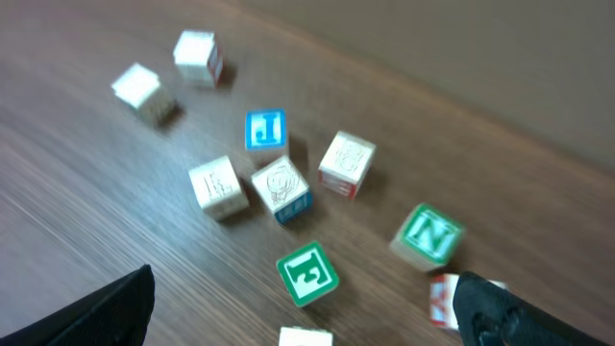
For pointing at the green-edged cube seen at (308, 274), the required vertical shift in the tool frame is down.
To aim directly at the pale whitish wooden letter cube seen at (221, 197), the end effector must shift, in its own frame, down.
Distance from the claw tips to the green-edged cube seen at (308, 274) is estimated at 0.099m.
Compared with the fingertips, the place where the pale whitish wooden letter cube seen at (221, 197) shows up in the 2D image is higher.
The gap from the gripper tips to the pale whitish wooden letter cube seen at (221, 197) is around 0.135m.
